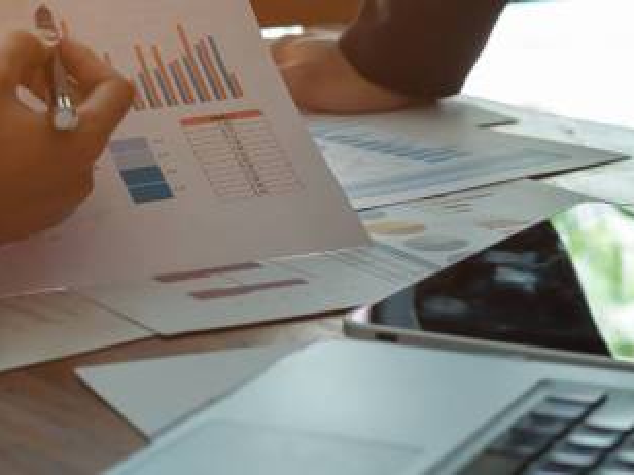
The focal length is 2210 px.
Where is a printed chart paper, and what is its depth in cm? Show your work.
Location: (342, 268)
Opposite edges: (103, 305), (585, 198)
Size in pixels = √((585 - 103)² + (305 - 198)²) = 494 px
Real size ≈ 26.0 cm
Distance = focal length × real size / size in pixels = 2210 × 26.0 / 494 = 116.3 cm
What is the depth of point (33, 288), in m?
1.153
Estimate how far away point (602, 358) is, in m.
0.973
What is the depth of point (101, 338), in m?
1.075
